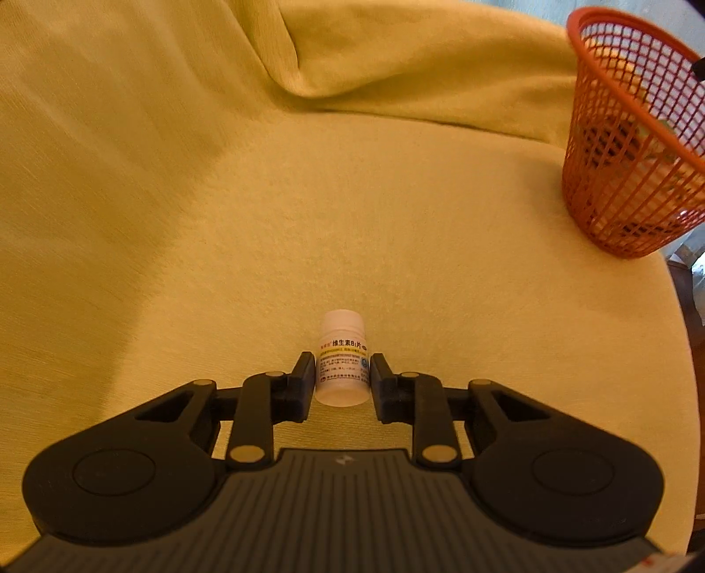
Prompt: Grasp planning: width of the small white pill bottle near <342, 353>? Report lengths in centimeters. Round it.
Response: 2 cm

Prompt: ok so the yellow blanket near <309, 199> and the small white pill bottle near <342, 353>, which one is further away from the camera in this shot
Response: the yellow blanket

